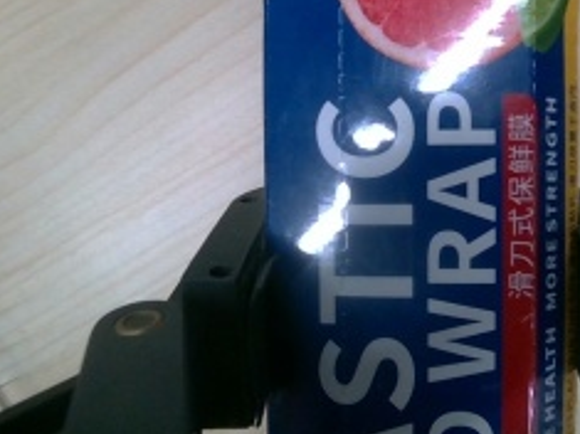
### What distance is the box at (x=420, y=139) from the camera at, in inches? Number only.
3

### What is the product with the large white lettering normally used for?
Covering and storing food

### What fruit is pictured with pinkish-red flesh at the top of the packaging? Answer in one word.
Grapefruit

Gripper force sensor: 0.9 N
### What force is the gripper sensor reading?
The gripper force sensor reads 0.9 N.

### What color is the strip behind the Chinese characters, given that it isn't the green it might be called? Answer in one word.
Red

